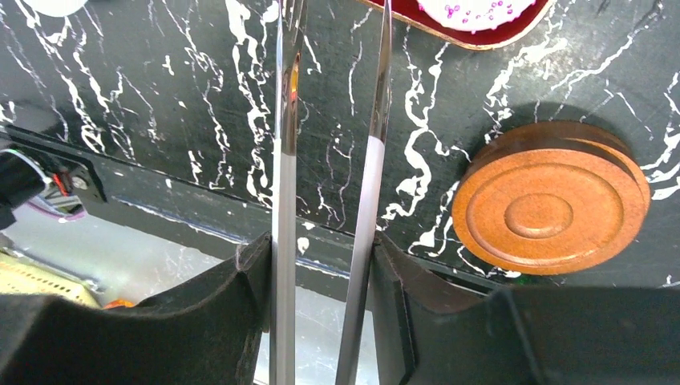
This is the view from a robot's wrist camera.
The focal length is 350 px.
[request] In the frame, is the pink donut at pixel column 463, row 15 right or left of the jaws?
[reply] Right
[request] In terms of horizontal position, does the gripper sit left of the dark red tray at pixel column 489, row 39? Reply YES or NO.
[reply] YES
